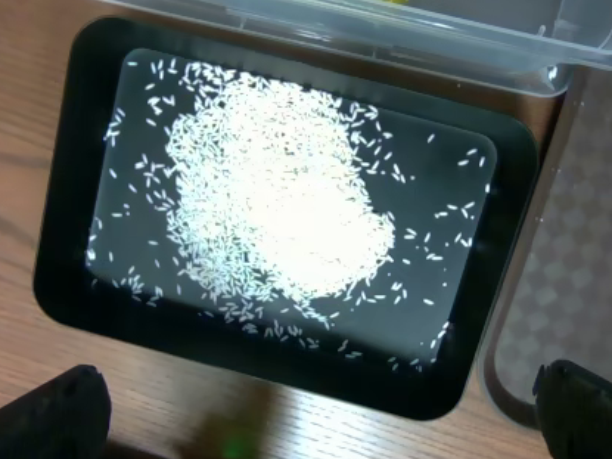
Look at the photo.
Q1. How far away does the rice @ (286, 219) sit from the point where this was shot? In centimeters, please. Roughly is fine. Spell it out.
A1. Thirty-one centimetres.

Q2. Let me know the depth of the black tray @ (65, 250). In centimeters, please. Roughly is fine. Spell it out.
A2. Thirty-one centimetres.

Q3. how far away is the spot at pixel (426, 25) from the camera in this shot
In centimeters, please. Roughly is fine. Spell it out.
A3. Twenty centimetres.

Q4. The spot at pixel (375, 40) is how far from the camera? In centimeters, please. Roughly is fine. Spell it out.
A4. Twenty-eight centimetres.

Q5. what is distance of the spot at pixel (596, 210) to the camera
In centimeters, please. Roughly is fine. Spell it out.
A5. Thirty centimetres.

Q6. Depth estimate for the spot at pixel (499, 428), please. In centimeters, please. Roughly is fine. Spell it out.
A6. Thirty-three centimetres.

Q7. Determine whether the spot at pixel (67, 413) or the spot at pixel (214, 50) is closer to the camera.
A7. The spot at pixel (67, 413).

